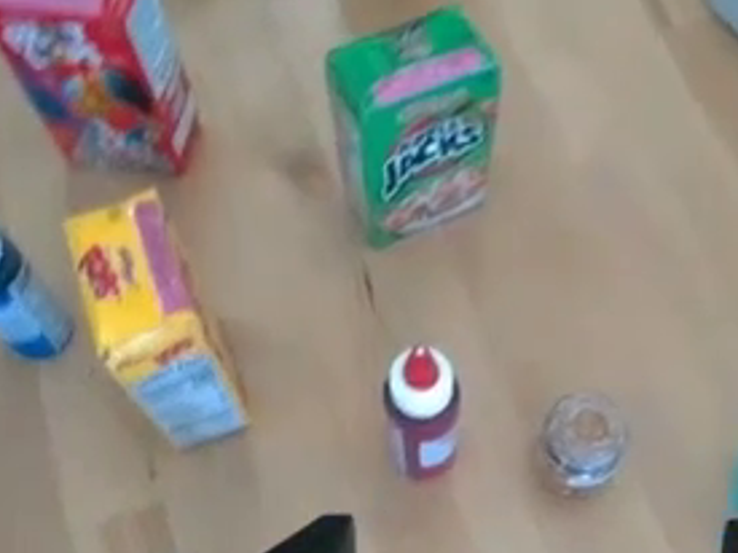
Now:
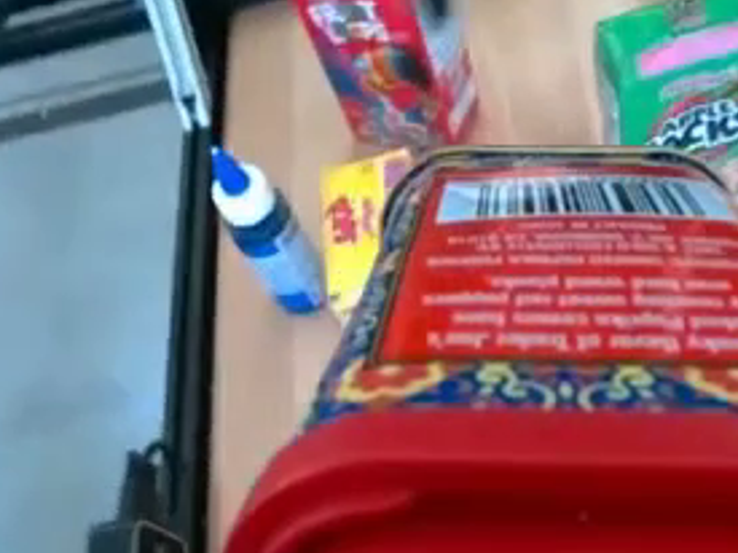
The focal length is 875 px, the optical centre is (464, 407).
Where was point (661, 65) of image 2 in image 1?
[396, 94]
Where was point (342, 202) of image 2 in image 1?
[95, 253]
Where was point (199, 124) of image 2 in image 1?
out of view
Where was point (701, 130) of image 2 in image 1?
[434, 146]
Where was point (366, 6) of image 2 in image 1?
[72, 30]
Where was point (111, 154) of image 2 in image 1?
out of view
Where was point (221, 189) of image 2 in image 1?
out of view
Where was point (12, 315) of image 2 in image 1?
out of view
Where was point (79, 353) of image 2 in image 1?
out of view
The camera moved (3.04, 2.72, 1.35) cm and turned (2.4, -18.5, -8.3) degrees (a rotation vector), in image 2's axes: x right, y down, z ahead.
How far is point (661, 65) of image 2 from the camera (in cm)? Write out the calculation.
Same point in image 1: (396, 94)
Lens distortion: small
With the camera's turn undone = (396, 94) rotated by (-2.4, 18.5, 8.3) degrees = (726, 139)
Shift in y = 139 - 65 = 74 px
Pixels from centre = 139 - 407 = -268 px
Depth = (focal length · move down - pixels from centre · move ahead) / shift = (875 · 2.72 - (-268) · 1.35) / 74 = (2380 - (-361.8)) / 74 = 2741.8 / 74 = 37.1 cm
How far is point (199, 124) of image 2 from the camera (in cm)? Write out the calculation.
Same point in image 1: out of view, so can't triangulate
Depth by eye ≈ 58.3 cm
